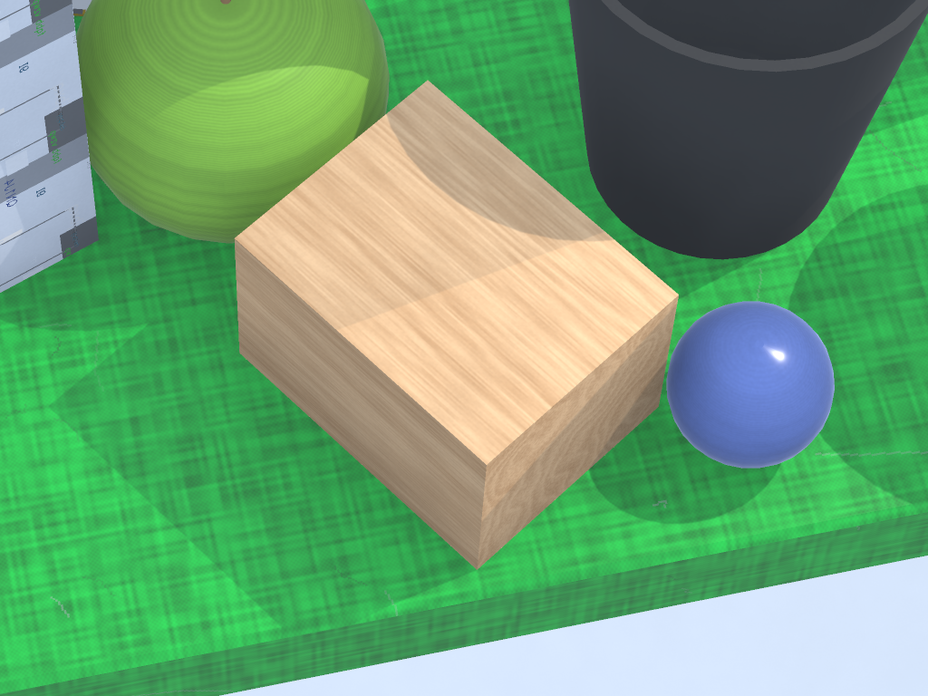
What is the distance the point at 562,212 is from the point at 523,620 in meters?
0.102

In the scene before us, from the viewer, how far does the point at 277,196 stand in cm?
81.1

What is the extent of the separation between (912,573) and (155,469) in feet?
3.302

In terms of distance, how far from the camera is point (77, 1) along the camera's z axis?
882 mm

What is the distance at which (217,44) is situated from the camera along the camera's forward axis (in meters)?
0.798

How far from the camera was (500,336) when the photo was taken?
0.781 meters

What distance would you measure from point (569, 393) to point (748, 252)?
3.85 inches

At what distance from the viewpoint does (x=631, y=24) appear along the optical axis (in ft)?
2.503

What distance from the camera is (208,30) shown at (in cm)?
79.9

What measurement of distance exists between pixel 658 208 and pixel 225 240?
0.347 feet

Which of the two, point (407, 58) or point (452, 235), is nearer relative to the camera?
point (452, 235)

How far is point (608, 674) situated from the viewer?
174.4 centimetres

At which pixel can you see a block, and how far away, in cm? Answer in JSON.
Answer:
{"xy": [452, 322], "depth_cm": 78.3}

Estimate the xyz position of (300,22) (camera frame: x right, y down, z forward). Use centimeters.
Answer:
(-3.8, -7.6, 80.4)

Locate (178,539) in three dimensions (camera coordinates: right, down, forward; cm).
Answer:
(-6.8, 4.5, 81.4)

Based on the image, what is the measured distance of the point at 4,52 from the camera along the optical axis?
2.500 ft

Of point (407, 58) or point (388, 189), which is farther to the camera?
point (407, 58)
